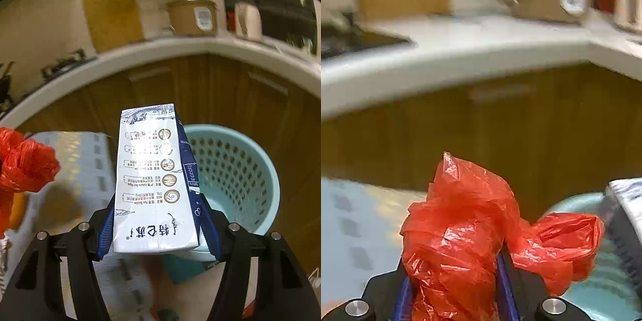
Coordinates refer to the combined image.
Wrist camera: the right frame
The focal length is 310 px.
Which is nearer to us in this shot, the white counter at (457, 54) or pixel (371, 10)?
=> the white counter at (457, 54)
I'm trying to figure out if pixel (548, 224) or the crumpled red plastic bag at (457, 244) is closer to the camera. Which?
=> the crumpled red plastic bag at (457, 244)
Depth reading at pixel (468, 181)? Say it as you would aloud.
=> twelve centimetres
